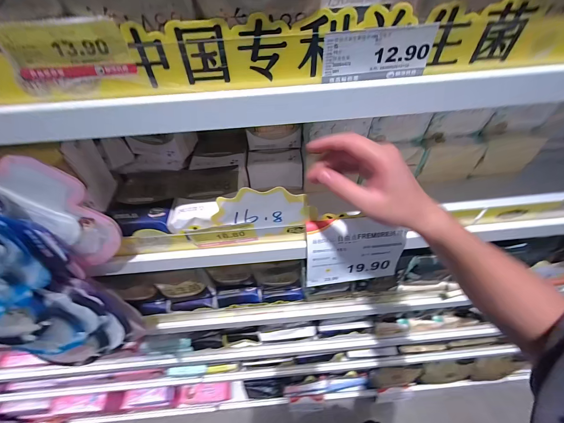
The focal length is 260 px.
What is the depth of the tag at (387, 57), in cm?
21.5
